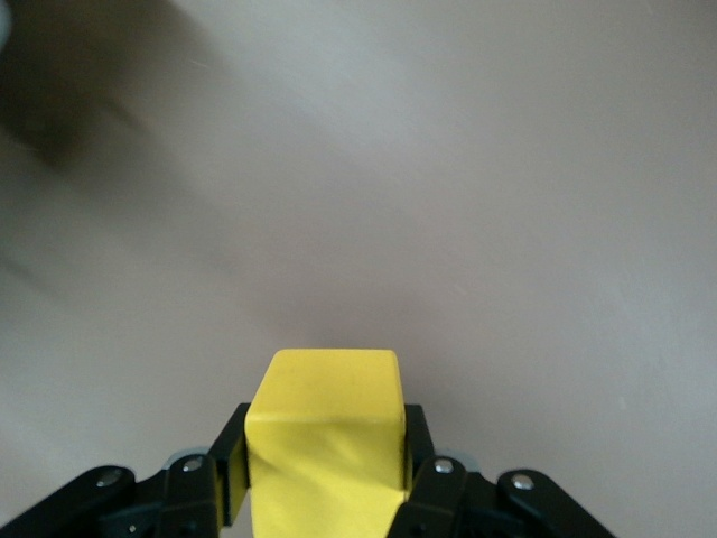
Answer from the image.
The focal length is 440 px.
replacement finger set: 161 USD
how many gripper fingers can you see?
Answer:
Two fingers
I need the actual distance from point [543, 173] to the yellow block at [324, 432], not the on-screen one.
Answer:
0.293m
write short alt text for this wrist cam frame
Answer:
A black gripper holds a yellow block in front of a plain grey surface.
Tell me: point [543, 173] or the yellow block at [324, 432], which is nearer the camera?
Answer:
the yellow block at [324, 432]
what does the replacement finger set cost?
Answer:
161 USD
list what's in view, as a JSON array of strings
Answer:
["yellow block", "black gripper fingers", "grey surface", "blurry dark brown shape"]
